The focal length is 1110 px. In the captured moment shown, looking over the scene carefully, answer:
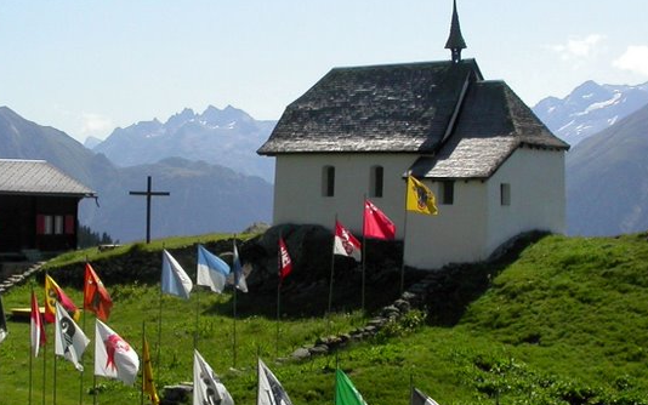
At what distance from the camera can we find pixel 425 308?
4106cm

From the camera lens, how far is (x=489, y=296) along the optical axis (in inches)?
1607

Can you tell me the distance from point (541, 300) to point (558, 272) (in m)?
2.52

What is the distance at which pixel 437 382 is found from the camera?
32.5 meters

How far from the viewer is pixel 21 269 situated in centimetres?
5869

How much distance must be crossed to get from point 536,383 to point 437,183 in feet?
48.3

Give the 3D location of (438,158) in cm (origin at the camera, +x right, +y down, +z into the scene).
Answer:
(475, -183, 4707)

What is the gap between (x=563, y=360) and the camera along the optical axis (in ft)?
113

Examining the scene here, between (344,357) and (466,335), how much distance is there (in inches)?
187

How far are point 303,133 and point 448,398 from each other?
2268 cm

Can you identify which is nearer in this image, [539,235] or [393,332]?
[393,332]

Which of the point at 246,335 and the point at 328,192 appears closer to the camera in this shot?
the point at 246,335

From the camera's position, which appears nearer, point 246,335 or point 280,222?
point 246,335

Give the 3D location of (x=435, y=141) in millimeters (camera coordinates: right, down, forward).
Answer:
(4665, -2577, 47752)

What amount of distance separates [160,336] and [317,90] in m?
17.4

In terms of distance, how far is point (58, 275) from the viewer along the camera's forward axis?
183 ft

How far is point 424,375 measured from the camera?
1298 inches

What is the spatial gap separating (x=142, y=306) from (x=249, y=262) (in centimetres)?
514

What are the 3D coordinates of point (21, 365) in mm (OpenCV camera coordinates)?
(-10621, 5726, 38331)

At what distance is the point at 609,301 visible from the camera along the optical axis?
126 ft

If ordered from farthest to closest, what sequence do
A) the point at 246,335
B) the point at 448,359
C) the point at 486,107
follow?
the point at 486,107 > the point at 246,335 > the point at 448,359

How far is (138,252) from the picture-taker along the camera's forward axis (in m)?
54.9

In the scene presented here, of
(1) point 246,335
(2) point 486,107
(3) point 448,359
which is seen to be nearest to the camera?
(3) point 448,359
